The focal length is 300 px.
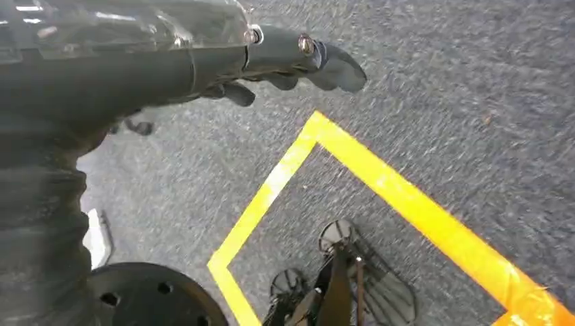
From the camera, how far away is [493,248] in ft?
1.21

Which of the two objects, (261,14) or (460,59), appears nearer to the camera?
(460,59)

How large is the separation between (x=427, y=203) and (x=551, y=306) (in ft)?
0.56

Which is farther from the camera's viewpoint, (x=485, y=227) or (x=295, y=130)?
(x=295, y=130)

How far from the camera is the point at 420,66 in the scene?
0.43 metres

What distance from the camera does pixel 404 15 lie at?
1.468 ft

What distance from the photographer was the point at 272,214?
530 millimetres

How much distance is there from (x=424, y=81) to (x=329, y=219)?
252 mm

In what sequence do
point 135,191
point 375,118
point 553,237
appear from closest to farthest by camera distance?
point 553,237
point 375,118
point 135,191

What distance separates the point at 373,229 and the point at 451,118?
0.629ft

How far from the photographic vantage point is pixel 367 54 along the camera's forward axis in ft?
1.55

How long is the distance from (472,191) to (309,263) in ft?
0.86

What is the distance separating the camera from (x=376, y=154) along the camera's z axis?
0.45m

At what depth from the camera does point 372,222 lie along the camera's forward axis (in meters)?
0.45

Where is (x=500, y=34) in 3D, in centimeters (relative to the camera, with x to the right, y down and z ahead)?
(28.3, -17.3, 38.5)

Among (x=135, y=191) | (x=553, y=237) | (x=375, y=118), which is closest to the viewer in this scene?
(x=553, y=237)

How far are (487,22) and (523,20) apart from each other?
0.126ft

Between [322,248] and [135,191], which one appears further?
[135,191]

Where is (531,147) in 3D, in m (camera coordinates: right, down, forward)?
(0.303, -0.021, 0.360)

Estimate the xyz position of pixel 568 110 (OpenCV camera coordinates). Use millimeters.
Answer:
(335, -65, 347)

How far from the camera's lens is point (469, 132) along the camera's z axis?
0.39 metres

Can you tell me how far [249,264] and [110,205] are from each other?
464 mm

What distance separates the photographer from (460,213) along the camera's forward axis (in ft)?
1.28
